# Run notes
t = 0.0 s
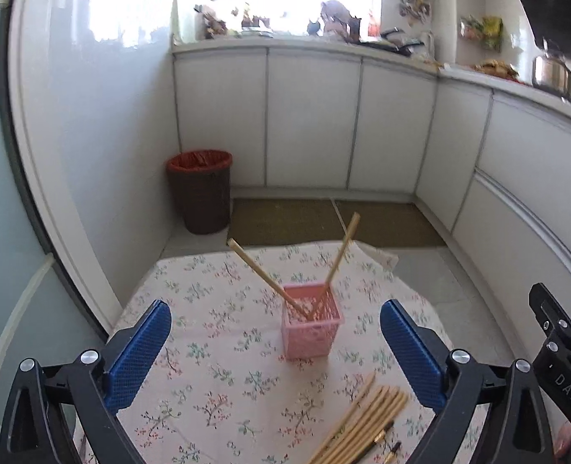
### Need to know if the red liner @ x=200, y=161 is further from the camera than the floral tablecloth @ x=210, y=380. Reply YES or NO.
YES.

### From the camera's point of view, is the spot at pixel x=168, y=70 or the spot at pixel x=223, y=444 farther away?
The spot at pixel x=168, y=70.

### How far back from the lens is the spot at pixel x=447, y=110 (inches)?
35.8 inches.

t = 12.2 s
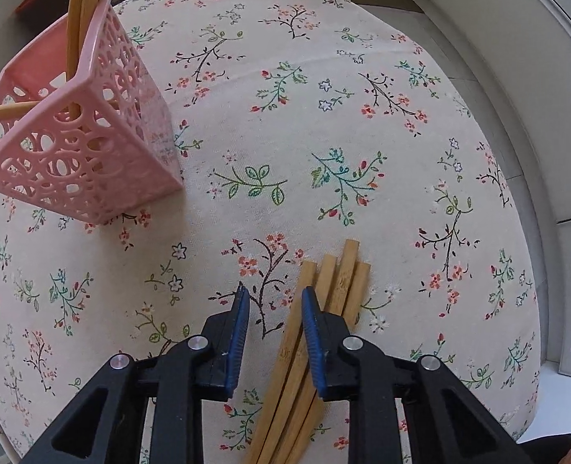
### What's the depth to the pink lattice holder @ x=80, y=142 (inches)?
2.6 inches.

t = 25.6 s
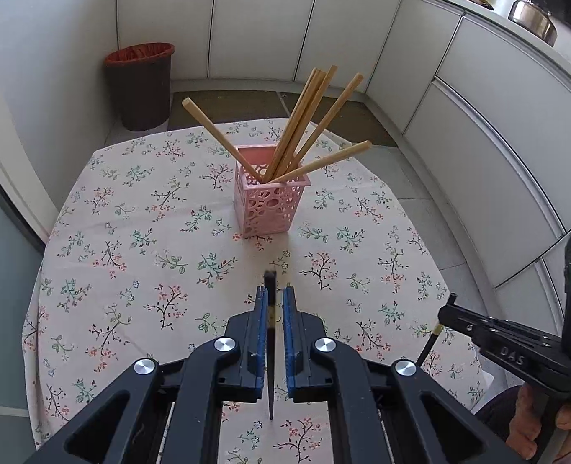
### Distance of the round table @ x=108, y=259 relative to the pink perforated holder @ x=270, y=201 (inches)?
9.1 inches.

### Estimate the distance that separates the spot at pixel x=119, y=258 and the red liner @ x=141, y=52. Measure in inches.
36.0 inches.

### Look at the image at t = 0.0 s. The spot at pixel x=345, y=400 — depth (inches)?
12.3 inches.

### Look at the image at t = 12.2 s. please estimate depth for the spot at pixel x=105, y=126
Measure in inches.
2.6 inches.

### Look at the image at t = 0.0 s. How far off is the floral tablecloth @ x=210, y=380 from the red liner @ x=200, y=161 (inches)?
37.3 inches.

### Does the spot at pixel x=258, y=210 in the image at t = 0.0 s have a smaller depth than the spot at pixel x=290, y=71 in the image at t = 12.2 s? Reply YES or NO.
NO.

